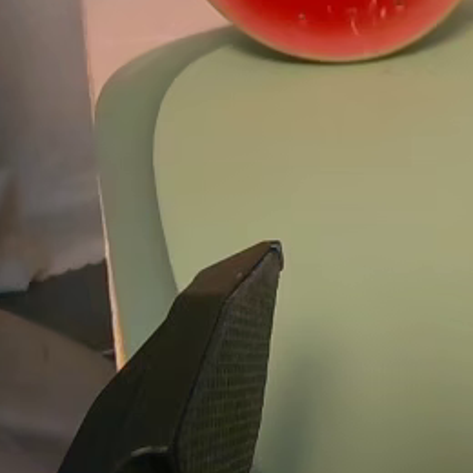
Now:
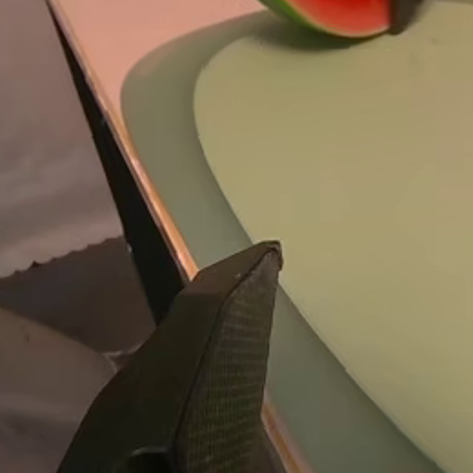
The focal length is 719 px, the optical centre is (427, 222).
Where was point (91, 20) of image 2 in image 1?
[107, 29]
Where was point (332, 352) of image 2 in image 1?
hidden
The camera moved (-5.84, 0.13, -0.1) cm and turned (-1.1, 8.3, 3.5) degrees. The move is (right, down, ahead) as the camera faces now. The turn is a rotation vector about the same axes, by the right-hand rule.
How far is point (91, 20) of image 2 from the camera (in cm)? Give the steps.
Match in image 1: (107, 29)
Lens distortion: small
Corrected for the turn = (107, 29) rotated by (1.1, -8.3, -3.5) degrees = (-43, 23)
Disparity in x = -43 - 91 = -134 px
Pixels from centre = -43 - 427 = -470 px
Depth = (focal length × move right - pixels from centre × move ahead) / disparity = (719 × (-5.84) - (-470) × (-0.1)) / (-134) = (-4198.96 - 47) / (-134) = -4245.96 / (-134) = 31.7 cm
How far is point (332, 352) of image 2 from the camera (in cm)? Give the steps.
Match in image 1: hidden, so can't triangulate
Estimated depth ≈ 18.6 cm
